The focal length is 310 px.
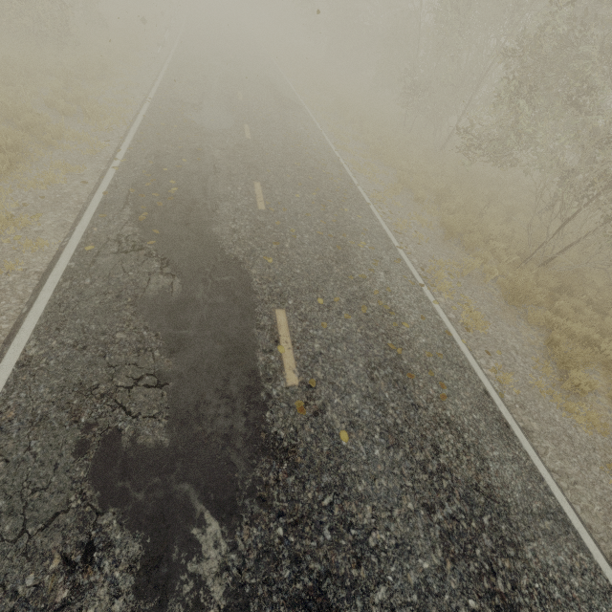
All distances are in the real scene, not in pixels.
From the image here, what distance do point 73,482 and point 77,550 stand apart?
2.07ft

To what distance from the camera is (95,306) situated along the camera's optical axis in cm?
475

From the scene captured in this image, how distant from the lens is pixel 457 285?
311 inches

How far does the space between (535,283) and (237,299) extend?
8207 mm

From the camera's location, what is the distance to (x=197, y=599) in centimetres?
276

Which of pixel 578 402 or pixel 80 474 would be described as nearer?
pixel 80 474

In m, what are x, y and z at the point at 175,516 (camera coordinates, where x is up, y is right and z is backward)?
(-2.16, -1.34, -3.13)

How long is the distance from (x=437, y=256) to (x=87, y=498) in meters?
8.87

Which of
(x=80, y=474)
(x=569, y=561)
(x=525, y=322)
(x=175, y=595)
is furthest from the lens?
(x=525, y=322)

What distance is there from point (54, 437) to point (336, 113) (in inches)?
787

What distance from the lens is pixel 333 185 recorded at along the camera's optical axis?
32.8 ft

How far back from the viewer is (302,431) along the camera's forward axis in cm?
402

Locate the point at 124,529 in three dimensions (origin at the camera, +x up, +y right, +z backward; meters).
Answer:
(-2.18, -1.77, -2.99)

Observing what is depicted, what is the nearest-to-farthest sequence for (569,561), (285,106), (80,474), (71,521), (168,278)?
(71,521) < (80,474) < (569,561) < (168,278) < (285,106)

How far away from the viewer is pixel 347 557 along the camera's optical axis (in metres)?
3.21

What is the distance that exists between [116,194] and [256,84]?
14.5 metres

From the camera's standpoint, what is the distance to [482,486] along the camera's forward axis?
4121mm

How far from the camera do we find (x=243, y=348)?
15.5 ft

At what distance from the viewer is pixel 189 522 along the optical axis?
312 centimetres

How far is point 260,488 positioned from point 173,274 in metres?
3.83

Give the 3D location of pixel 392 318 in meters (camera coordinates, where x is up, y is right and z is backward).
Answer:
(-0.26, 1.72, -6.07)

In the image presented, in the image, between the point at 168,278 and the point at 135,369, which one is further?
the point at 168,278

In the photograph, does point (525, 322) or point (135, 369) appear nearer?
point (135, 369)
